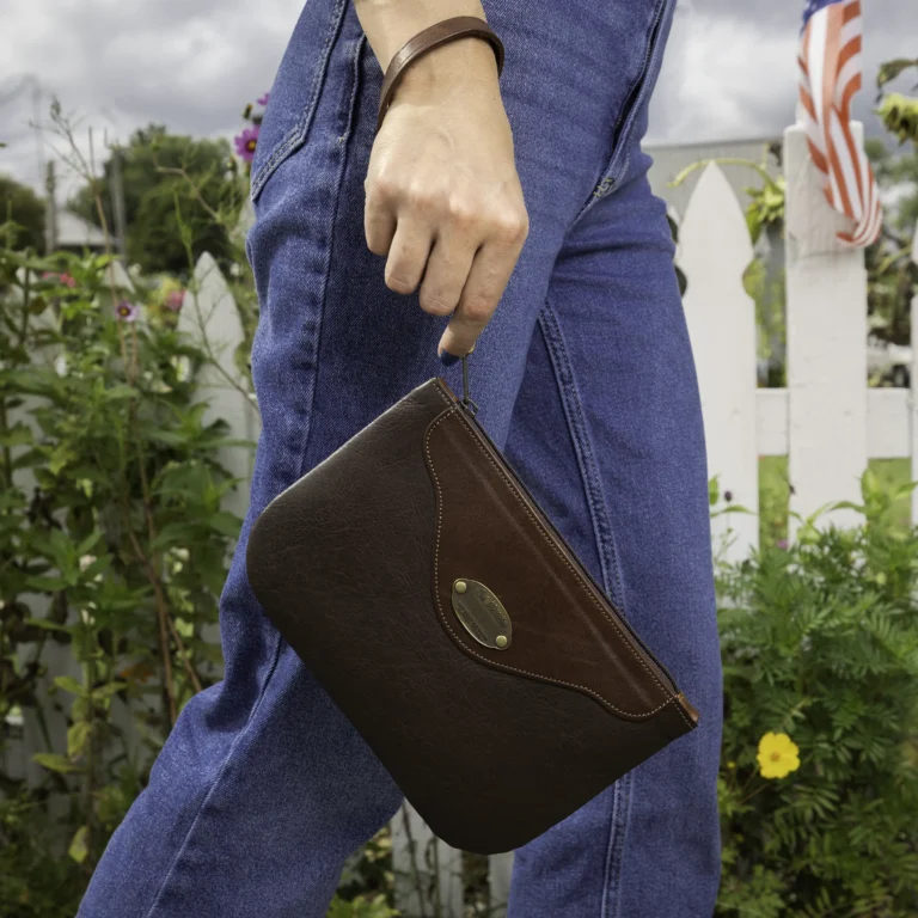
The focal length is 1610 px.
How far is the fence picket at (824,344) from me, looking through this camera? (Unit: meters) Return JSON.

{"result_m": 2.055}

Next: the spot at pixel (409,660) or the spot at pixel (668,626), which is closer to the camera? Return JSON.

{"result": "spot at pixel (409,660)"}

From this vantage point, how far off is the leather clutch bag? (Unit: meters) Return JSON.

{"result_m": 0.857}

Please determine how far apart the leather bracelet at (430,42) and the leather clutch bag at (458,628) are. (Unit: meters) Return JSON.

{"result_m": 0.304}

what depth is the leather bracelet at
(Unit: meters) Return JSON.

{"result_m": 0.813}

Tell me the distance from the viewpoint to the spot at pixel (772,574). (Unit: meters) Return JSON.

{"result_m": 1.545}

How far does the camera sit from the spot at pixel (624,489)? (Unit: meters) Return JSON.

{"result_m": 1.048}

